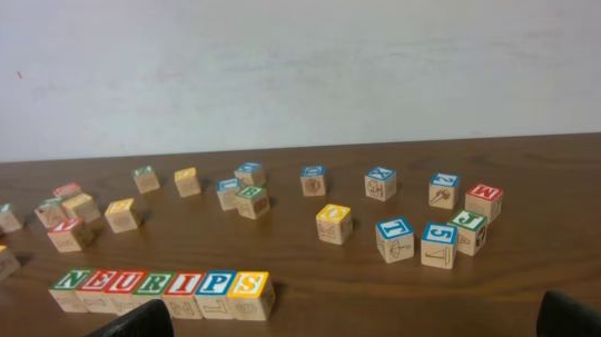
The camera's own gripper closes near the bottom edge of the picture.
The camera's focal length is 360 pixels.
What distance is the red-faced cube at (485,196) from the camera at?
392 millimetres
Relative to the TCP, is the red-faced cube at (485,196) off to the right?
yes
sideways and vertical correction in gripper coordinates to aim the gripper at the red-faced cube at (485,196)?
right: 149 millimetres and down: 89 millimetres
